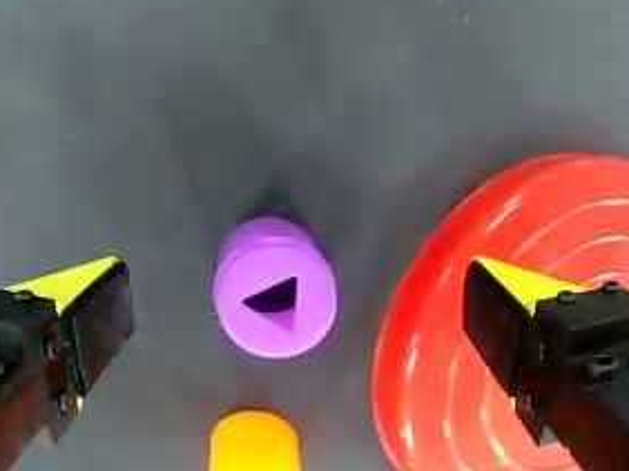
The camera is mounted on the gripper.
closer one (the purple cylinder at (275, 286), the spot at (288, 228)): The purple cylinder at (275, 286)
closer one (the spot at (297, 277), the spot at (206, 266)): The spot at (297, 277)
the spot at (271, 197) depth value: 0.163 meters
